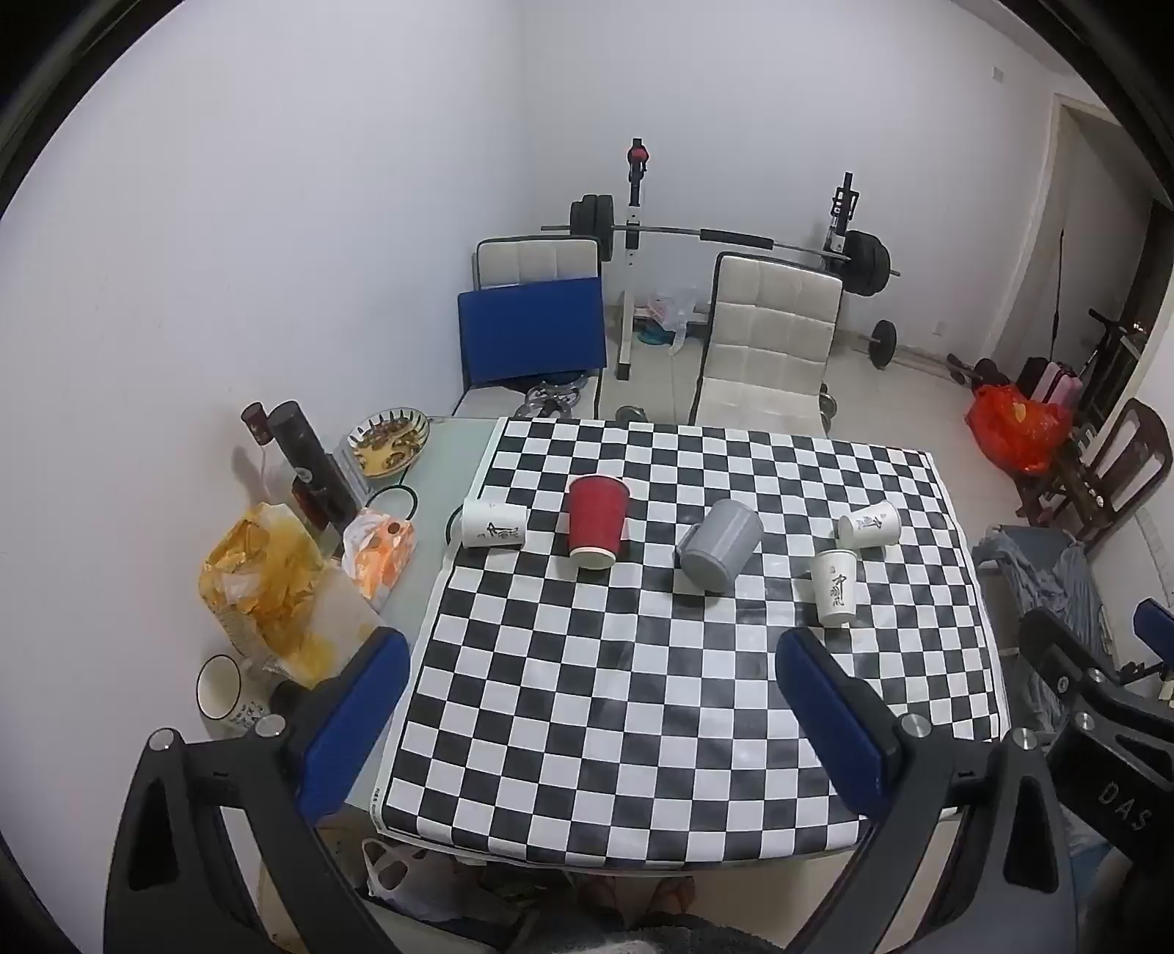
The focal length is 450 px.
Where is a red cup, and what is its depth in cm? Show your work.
Position in the image: (596, 519)
Edges: (587, 569), (601, 474)
Size in pixels = √((601 - 587)² + (569 - 474)²) = 96 px
True size ≈ 13.1 cm
Distance = focal length · true size / size in pixels = 450 · 13.1 / 96 = 61.4 cm
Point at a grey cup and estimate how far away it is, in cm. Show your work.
Position in the image: (717, 544)
Edges: (695, 584), (742, 503)
Size in pixels = √((742 - 695)² + (584 - 503)²) = 94 px
True size ≈ 12.7 cm
Distance = focal length · true size / size in pixels = 450 · 12.7 / 94 = 60.8 cm
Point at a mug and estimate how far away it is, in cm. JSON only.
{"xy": [224, 687], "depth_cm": 42.2}
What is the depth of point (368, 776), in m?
0.436
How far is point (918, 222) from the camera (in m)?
1.678
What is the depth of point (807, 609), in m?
0.574
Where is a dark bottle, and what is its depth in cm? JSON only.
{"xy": [309, 459], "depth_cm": 52.5}
